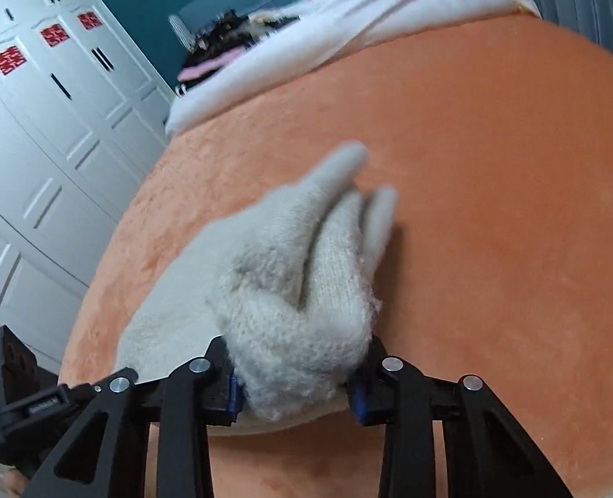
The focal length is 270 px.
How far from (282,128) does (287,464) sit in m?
0.568

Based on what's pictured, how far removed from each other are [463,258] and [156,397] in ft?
0.805

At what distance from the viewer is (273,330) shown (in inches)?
3.20

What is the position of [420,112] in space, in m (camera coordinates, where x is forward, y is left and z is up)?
(0.375, -0.186, 0.220)

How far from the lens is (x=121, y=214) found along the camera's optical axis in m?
1.225

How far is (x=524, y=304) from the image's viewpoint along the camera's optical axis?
16.9 centimetres

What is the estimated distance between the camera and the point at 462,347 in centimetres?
17.8

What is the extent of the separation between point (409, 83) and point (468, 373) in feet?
1.704

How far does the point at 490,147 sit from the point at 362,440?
1.156ft

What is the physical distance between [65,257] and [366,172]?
1293 mm

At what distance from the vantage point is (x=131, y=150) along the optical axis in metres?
1.348

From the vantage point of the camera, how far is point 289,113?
0.576 m

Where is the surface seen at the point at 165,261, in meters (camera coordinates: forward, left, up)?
(0.429, 0.244, -0.022)

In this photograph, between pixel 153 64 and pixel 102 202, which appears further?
pixel 153 64

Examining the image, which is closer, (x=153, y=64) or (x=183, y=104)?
(x=183, y=104)

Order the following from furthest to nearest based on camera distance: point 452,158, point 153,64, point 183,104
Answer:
point 153,64 > point 183,104 > point 452,158

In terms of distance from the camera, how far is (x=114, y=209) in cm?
119.0

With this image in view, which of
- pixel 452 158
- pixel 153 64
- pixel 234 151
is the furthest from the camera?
pixel 153 64

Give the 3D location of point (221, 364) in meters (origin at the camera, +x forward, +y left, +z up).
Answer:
(0.084, 0.029, -0.040)

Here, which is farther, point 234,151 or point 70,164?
point 70,164

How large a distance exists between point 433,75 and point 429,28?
503mm

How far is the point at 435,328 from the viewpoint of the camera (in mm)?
197

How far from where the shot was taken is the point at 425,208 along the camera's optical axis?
269 millimetres
